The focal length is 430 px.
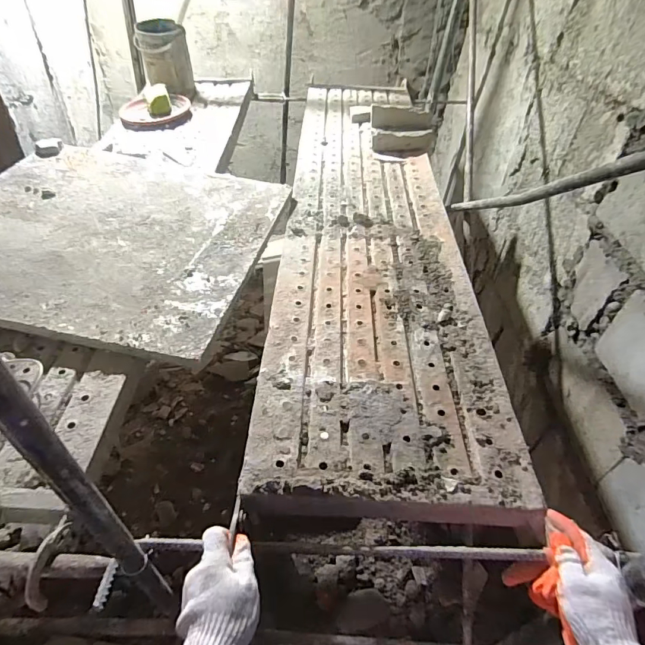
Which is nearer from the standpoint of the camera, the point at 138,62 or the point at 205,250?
the point at 205,250

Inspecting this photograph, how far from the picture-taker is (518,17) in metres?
1.47

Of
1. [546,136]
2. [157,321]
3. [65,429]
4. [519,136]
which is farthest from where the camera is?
[519,136]

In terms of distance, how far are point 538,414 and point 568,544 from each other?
83.1 centimetres

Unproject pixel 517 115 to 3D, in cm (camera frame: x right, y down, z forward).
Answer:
(65.1, -69.3, 143.1)

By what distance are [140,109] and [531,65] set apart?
1321 mm

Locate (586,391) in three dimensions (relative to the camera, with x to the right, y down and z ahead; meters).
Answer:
(0.645, 0.167, 1.044)

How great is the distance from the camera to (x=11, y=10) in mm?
1213

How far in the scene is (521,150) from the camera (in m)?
1.41

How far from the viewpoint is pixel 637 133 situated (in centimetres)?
92.5

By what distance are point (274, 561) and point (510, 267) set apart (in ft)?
3.96

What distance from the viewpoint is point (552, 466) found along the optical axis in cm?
117.2

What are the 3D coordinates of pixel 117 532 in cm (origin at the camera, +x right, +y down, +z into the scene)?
(-20.9, 21.3, 43.5)

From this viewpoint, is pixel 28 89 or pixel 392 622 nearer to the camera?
pixel 392 622

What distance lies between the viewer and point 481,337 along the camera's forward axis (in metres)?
0.77

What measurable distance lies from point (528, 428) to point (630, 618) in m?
0.92

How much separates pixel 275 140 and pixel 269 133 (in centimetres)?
4.8

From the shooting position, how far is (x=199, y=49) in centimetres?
205.2

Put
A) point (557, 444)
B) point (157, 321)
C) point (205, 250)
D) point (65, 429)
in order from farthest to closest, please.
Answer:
point (557, 444)
point (205, 250)
point (157, 321)
point (65, 429)

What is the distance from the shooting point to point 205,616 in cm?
41.7

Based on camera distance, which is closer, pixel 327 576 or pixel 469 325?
pixel 469 325

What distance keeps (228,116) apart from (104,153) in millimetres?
481

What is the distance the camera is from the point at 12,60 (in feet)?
4.04
